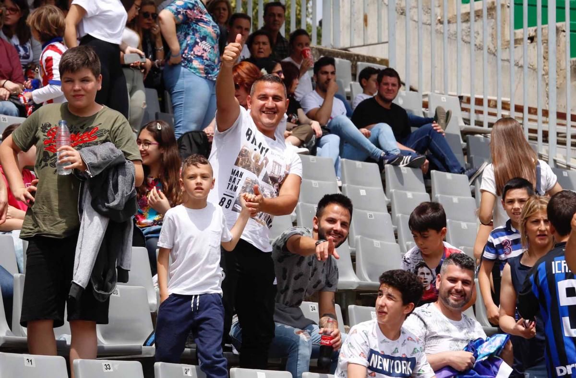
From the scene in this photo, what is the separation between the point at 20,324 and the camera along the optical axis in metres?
7.40

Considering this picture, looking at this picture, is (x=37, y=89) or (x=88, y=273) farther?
(x=37, y=89)

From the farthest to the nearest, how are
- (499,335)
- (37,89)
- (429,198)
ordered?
(429,198) → (37,89) → (499,335)

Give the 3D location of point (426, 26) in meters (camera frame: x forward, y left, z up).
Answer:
(19.66, -1.49, 1.76)

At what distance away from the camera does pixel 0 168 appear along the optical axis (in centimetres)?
877

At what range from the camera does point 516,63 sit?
19953mm

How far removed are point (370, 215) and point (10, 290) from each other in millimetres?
4505

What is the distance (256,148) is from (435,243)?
62.9 inches

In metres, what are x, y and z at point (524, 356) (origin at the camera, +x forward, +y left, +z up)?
(7.83, -1.01, -0.72)

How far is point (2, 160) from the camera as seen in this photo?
698 cm

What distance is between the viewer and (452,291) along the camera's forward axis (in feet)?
26.3

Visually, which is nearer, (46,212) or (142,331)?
(46,212)

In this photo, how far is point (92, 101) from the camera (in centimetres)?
704

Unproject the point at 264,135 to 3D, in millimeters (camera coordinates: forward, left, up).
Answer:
(7762, 101, 226)

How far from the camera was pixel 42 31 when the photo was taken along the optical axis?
10.1 m

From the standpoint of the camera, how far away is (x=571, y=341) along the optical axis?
690 cm

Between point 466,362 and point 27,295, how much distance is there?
1989 millimetres

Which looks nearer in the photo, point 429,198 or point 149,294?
point 149,294

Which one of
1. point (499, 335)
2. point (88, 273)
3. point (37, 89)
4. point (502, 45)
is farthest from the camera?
point (502, 45)

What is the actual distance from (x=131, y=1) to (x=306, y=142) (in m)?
1.92

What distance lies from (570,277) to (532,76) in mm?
13719

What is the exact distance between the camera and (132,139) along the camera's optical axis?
279 inches

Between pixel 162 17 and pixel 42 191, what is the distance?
550 cm
